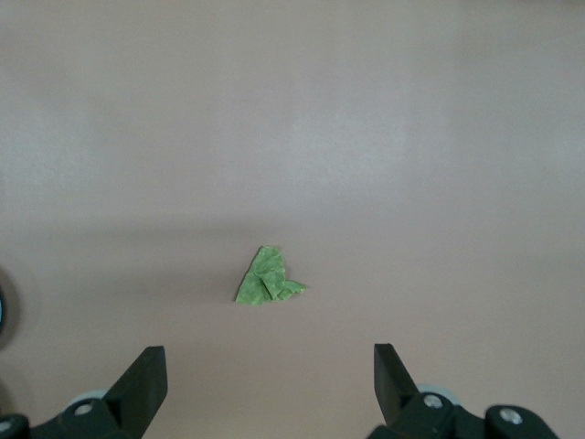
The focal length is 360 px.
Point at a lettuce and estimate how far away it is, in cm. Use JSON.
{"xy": [267, 279], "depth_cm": 61.5}
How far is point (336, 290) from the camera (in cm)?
63.4
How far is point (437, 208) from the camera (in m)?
0.626
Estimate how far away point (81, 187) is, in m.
0.595
